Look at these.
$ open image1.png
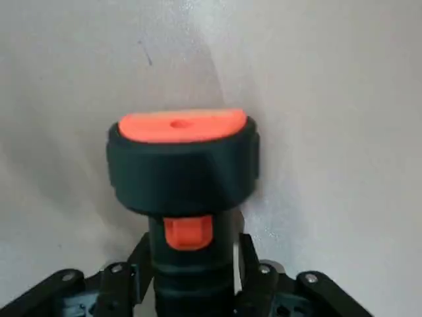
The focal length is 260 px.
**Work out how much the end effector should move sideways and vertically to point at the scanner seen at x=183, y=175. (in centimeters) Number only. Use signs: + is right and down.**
[+0.0, -5.5]

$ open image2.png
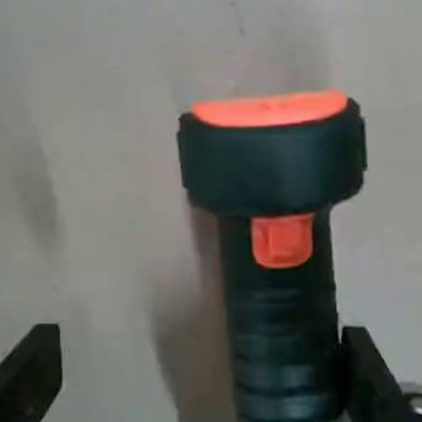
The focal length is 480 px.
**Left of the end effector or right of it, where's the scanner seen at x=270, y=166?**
right

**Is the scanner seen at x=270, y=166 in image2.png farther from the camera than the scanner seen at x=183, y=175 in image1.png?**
Yes

